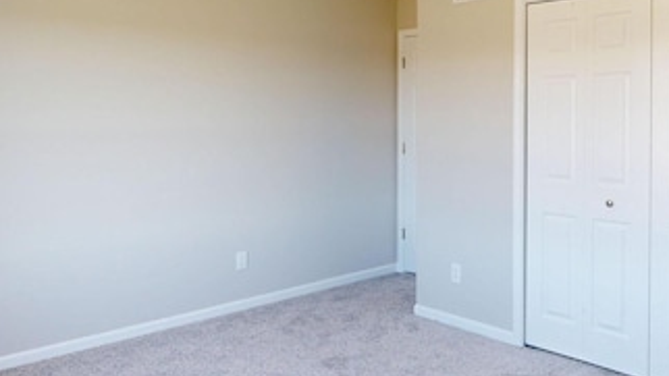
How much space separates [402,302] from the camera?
466 cm

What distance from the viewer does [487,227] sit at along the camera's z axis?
12.7ft

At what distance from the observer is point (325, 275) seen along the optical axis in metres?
5.09

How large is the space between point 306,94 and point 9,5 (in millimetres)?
1989

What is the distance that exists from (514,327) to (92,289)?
254 centimetres

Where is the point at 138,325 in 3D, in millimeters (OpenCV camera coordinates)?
(-1190, 837, 4253)

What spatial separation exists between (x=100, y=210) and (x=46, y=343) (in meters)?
0.78

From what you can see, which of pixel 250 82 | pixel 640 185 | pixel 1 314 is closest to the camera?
pixel 640 185

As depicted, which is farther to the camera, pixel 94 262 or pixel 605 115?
pixel 94 262

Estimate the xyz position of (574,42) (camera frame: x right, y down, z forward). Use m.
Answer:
(1.34, -0.81, 3.27)

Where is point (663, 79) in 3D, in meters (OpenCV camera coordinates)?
(1.65, -0.53, 2.87)

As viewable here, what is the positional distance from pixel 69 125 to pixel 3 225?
2.08 ft

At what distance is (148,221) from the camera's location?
4.24 meters

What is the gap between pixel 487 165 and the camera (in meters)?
3.81

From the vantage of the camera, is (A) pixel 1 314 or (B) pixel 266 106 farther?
(B) pixel 266 106

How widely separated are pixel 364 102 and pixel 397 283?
1515mm

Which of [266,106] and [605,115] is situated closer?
[605,115]

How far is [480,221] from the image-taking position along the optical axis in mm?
3901

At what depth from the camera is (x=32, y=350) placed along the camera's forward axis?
389 centimetres

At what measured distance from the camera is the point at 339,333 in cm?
407

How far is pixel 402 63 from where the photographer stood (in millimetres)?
5310

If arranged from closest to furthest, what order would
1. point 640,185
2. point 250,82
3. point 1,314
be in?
point 640,185
point 1,314
point 250,82

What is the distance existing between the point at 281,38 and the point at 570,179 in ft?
7.89
